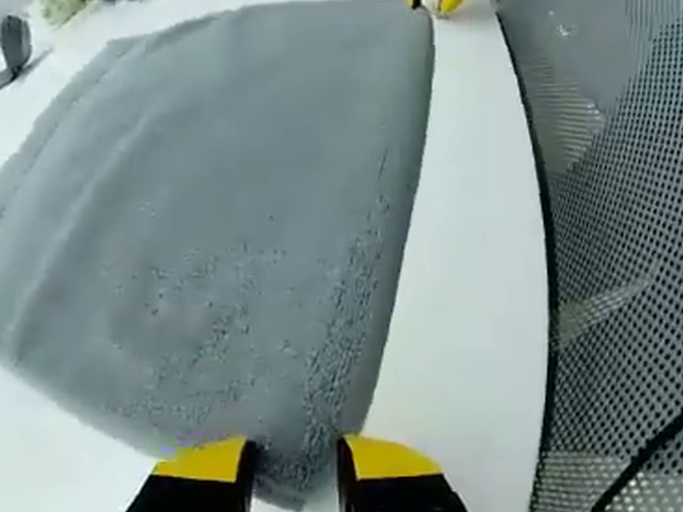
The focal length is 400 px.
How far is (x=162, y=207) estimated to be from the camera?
197mm

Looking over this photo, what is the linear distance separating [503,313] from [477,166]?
0.254 ft

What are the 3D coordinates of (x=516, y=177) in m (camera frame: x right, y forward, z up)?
(0.087, 0.179, 0.038)

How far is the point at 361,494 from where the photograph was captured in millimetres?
75

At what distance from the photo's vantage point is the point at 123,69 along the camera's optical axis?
30.6 cm

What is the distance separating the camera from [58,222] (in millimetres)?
208

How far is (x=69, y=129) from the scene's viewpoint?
0.27 m

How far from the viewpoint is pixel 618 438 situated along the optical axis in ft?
0.32

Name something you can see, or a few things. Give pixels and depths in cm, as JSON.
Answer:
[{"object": "grey towel", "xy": [222, 207], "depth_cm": 19.1}]

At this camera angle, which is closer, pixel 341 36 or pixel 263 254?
pixel 263 254

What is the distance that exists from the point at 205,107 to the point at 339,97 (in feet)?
0.30

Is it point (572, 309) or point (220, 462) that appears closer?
point (220, 462)

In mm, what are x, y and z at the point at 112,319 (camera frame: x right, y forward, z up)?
(-110, 165, -31)

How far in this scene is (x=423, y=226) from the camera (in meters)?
0.17

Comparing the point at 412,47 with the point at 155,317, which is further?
the point at 412,47

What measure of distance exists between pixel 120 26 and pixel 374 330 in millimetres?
513

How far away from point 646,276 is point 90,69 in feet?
1.59

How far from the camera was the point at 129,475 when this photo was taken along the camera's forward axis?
126 mm
